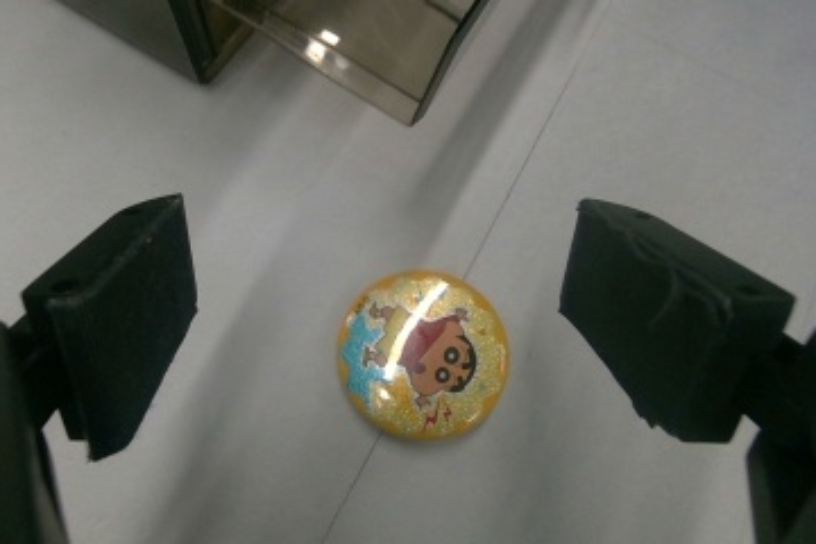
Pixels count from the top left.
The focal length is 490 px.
In the real world, how wide is the round yellow glittery badge?
a: 43mm
b: 78mm
a: 43mm
Distance of the round yellow glittery badge from the lens?
a: 125mm
b: 970mm
c: 248mm
d: 490mm
a: 125mm
